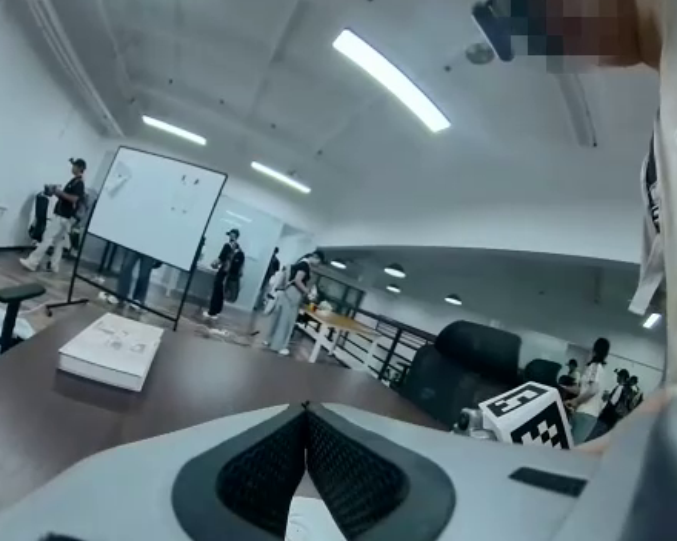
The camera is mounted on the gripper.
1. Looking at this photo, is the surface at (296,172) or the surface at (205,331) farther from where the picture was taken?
surface at (296,172)
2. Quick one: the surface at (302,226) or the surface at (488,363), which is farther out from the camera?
surface at (302,226)
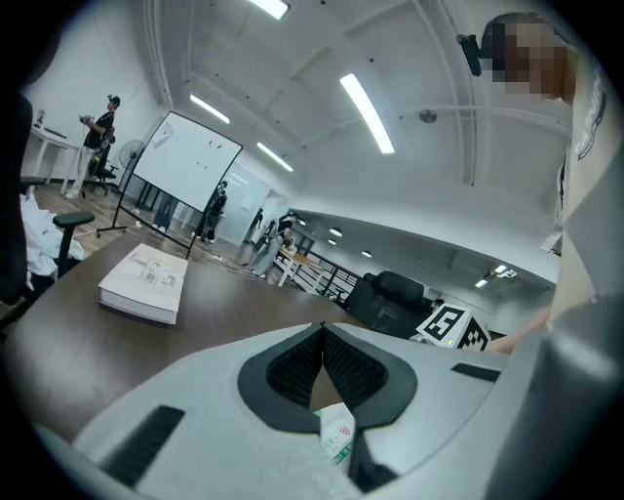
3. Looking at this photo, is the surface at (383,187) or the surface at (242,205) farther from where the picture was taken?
surface at (242,205)
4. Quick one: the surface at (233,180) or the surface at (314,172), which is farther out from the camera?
surface at (314,172)
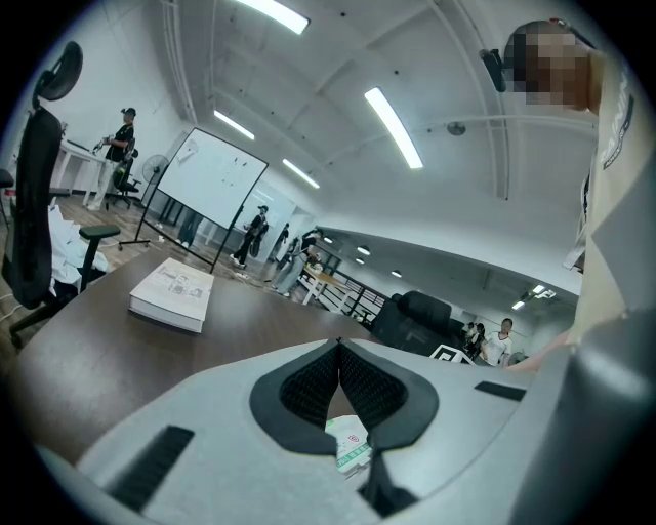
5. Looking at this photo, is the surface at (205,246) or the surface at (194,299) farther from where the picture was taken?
surface at (205,246)
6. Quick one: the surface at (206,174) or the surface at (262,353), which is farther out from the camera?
surface at (206,174)
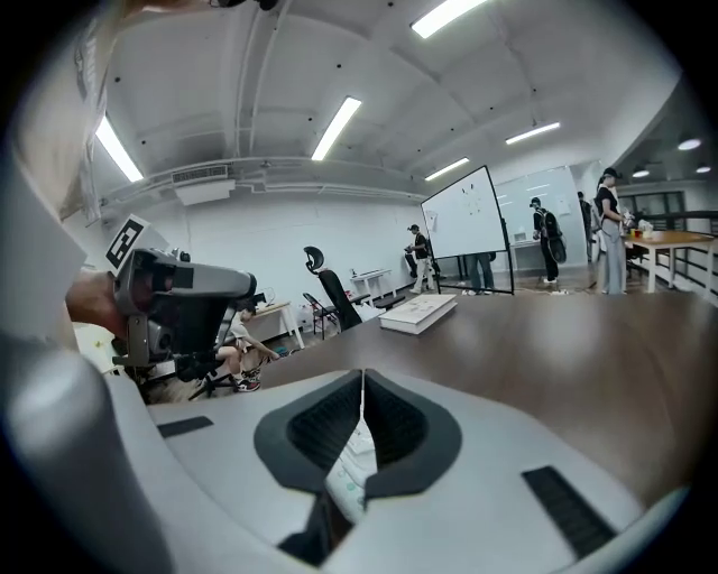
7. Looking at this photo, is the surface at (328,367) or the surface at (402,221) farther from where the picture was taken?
surface at (402,221)
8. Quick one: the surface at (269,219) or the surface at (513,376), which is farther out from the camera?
surface at (269,219)
